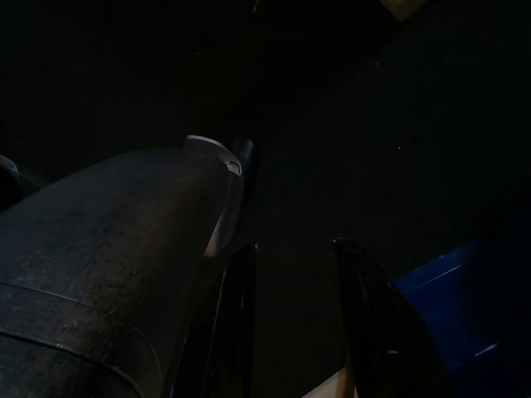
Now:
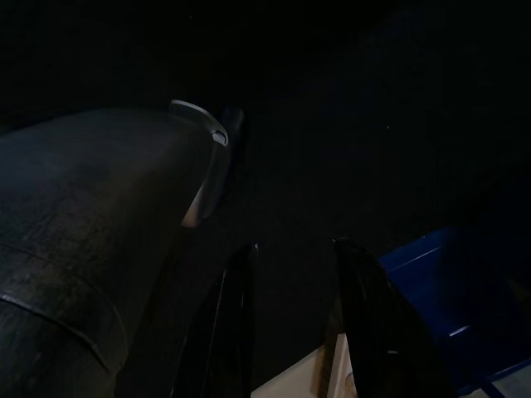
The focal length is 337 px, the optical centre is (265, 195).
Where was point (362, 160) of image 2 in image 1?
[374, 181]
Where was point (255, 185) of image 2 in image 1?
[268, 211]
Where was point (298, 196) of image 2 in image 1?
[311, 220]
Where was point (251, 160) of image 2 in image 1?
[263, 187]
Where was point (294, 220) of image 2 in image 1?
[309, 243]
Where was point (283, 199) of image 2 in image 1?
[296, 224]
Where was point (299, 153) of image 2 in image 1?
[310, 178]
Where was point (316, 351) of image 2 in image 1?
[337, 374]
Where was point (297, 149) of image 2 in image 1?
[308, 174]
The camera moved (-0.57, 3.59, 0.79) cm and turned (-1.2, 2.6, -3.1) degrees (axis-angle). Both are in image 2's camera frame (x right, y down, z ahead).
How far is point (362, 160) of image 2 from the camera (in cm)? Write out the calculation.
In image 1: (374, 181)
Lens distortion: small
With the camera's turn undone = (374, 181) rotated by (1.2, -2.6, 3.1) degrees = (358, 180)
Parallax in y = 180 - 160 = 20 px
Pixels from centre = 180 - 195 = -15 px
Depth = (focal length * move down - pixels from centre * move ahead) / parallax = (337 * 3.59 - (-15) * 0.79) / 20 = (1209.83 - (-11.85)) / 20 = 1221.68 / 20 = 61.1 cm
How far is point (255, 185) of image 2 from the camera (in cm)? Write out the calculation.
In image 1: (268, 211)
Lens distortion: small
With the camera's turn undone = (268, 211) rotated by (1.2, -2.6, 3.1) degrees = (252, 204)
Parallax in y = 204 - 185 = 19 px
Pixels from centre = 204 - 195 = 9 px
Depth = (focal length * move down - pixels from centre * move ahead) / parallax = (337 * 3.59 - 9 * 0.79) / 19 = (1209.83 - 7.11) / 19 = 1202.72 / 19 = 63.3 cm
